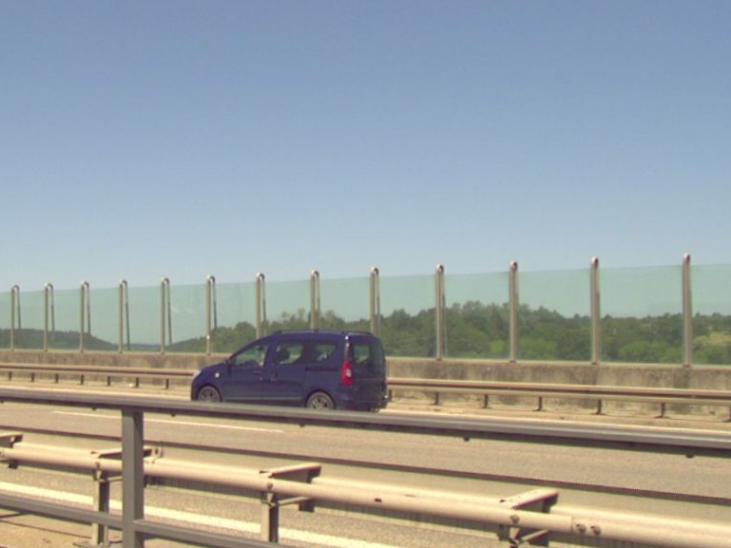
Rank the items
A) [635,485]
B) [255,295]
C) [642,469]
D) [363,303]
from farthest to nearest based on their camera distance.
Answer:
1. [255,295]
2. [363,303]
3. [642,469]
4. [635,485]

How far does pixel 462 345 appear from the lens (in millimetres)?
17271

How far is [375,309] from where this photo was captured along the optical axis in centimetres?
2717

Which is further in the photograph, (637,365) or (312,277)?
(312,277)

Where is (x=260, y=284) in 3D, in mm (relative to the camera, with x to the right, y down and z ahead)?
(-3256, 304, 29344)

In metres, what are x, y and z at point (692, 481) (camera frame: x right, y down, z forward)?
(3.58, 2.28, 11.50)

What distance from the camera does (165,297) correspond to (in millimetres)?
31060

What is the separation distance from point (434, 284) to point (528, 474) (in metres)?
14.7

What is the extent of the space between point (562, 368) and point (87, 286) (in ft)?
56.8

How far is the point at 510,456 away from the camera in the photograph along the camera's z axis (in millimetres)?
13869

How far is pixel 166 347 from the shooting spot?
31.1 m

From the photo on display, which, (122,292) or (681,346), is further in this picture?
(122,292)

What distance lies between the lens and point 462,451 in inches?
568

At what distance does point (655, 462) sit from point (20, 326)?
2744 cm

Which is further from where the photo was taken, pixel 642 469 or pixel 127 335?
pixel 127 335

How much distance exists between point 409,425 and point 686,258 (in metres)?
7.88

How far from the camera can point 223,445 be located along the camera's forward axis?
45.6 feet

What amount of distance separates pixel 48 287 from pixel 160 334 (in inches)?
251

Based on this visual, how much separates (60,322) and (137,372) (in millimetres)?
5815

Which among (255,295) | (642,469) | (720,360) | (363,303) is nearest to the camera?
(642,469)

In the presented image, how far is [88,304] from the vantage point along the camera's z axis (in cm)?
3331

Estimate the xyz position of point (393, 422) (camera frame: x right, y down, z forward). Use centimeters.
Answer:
(52, 303, 2031)

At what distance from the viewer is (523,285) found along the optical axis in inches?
991
